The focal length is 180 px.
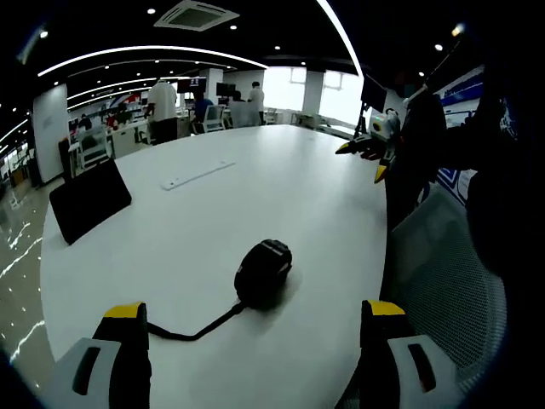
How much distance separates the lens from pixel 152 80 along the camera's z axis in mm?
4204

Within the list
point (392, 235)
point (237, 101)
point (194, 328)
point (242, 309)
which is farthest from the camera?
point (237, 101)

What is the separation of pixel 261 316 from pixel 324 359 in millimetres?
110

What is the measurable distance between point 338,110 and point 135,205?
223.24 inches

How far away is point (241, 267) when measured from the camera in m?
0.210

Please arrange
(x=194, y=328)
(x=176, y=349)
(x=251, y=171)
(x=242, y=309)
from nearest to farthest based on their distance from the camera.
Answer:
(x=176, y=349), (x=194, y=328), (x=242, y=309), (x=251, y=171)

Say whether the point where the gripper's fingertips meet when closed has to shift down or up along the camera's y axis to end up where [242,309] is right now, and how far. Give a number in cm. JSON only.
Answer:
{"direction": "down", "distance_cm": 7.2}

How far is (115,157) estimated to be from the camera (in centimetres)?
232.4

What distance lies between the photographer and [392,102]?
340.6cm

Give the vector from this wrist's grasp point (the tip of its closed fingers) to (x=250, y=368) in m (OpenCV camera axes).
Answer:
(-0.017, 0.127, 0.048)

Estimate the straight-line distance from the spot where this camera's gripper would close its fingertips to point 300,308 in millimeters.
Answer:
156

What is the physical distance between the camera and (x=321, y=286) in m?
0.272

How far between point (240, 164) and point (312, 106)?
5482 mm

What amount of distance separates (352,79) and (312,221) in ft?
18.923

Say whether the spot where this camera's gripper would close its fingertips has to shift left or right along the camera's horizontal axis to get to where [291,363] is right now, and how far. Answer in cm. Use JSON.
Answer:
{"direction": "right", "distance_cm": 3.4}

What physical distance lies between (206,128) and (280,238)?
9.586 ft

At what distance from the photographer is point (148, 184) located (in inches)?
19.74

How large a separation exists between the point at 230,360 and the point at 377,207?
58.1cm

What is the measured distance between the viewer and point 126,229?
0.328 m

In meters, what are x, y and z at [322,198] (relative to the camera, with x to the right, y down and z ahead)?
(0.177, -0.051, 0.511)

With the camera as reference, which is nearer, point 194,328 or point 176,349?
point 176,349

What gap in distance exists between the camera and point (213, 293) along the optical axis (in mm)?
248

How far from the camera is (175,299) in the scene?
228mm

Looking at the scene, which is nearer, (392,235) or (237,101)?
(392,235)

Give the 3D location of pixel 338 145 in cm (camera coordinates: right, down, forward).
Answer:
(61.7, -57.1, 128.9)

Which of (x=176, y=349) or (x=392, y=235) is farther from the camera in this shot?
(x=392, y=235)

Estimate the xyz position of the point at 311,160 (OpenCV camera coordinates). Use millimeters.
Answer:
(234, -264, 811)
